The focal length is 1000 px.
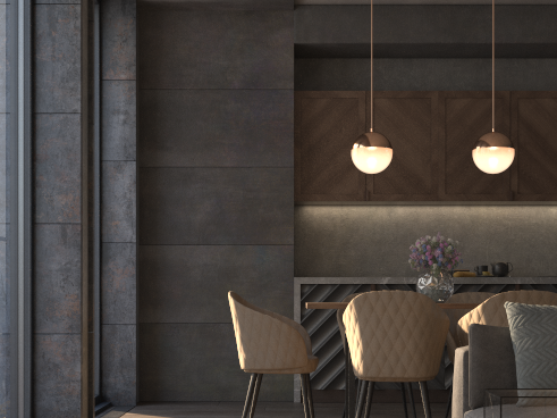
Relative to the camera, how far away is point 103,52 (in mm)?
7530

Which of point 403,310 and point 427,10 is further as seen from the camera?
point 427,10

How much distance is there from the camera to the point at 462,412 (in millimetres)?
4185

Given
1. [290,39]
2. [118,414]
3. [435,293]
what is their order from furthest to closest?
[290,39], [118,414], [435,293]

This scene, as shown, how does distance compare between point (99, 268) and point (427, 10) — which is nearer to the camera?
point (99, 268)

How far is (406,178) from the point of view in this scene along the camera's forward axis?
7890 millimetres

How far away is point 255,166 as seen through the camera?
7.78 m

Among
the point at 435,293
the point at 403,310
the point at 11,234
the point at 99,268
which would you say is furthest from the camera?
the point at 99,268

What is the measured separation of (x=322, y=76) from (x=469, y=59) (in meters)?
1.21

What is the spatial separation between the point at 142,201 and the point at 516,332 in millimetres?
4300

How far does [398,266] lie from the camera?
818cm

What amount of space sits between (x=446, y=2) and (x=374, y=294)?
11.9ft

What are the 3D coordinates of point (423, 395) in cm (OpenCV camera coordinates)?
(73, 93, 495)

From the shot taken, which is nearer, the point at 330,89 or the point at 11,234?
the point at 11,234

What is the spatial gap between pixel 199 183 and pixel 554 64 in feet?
10.1

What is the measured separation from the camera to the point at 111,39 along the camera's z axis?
7539mm

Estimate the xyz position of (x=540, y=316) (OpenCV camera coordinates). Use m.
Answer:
(1.06, 0.43, 4.02)

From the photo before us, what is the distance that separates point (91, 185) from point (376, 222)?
3027 millimetres

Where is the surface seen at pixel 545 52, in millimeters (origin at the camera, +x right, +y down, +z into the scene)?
(2135, -1241, 8125)

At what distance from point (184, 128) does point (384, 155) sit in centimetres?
250

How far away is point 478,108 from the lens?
793cm

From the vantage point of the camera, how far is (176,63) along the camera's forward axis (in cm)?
786

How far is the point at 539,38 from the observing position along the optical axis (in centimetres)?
783
